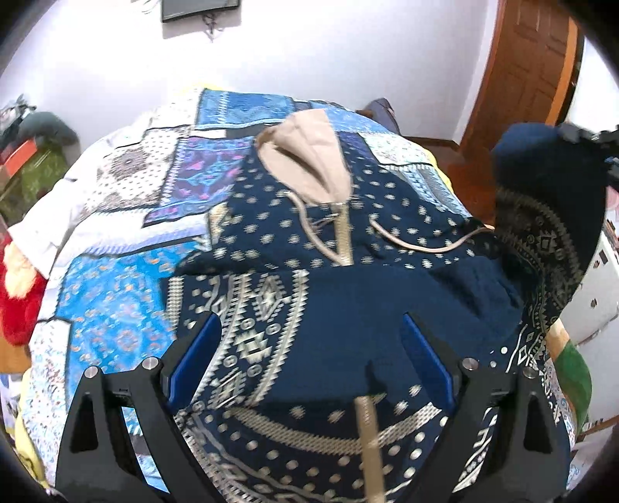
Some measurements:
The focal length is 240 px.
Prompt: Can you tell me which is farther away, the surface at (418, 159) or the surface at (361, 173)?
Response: surface at (418, 159)

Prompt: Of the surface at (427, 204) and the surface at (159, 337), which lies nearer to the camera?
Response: surface at (159, 337)

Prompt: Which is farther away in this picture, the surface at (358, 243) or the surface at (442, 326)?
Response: surface at (358, 243)

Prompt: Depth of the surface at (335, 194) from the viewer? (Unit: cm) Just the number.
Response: 28.2

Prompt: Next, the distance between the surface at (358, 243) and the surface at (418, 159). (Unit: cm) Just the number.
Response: 29.2

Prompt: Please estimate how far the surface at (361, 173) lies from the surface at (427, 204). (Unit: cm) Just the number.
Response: 10.6

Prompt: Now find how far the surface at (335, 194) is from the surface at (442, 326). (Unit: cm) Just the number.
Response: 19.5

